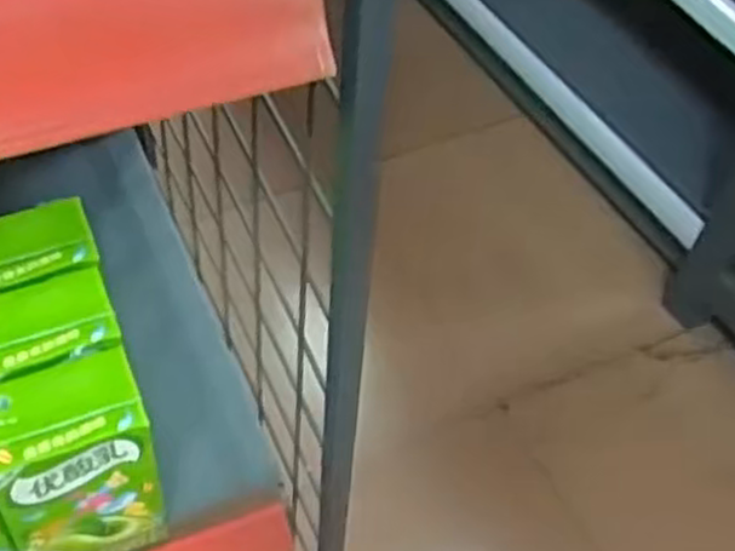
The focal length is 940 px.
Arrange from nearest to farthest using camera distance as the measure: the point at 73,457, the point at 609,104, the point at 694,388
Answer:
1. the point at 73,457
2. the point at 694,388
3. the point at 609,104

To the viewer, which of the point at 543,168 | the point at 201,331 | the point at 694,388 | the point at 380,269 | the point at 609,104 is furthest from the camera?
the point at 380,269

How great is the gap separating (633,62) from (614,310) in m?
0.42

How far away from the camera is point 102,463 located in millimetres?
367

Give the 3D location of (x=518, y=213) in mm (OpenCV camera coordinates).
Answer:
(288, -120, 1839)

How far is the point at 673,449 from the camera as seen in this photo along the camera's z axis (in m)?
1.40

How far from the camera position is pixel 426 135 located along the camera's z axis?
1949 millimetres

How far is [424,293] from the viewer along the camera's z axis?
2.00 m

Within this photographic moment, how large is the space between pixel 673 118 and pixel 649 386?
16.66 inches

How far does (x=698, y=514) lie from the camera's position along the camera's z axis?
1.35m

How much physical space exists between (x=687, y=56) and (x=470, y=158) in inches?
20.38

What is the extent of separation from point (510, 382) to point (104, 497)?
1.53m

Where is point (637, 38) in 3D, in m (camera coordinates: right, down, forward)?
(0.433, -0.385, 1.558)

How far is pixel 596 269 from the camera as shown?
5.603ft

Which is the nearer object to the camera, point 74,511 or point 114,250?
point 74,511

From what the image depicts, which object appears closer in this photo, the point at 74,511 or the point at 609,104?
the point at 74,511

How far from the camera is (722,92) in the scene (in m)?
1.42

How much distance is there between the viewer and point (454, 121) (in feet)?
6.25

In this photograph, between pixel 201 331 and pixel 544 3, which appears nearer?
pixel 201 331

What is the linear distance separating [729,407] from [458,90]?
82.1 cm

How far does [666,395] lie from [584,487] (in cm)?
18.1

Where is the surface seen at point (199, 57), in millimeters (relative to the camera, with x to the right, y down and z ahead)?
(-36, -47, 198)

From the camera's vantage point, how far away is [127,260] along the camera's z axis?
52.7 centimetres
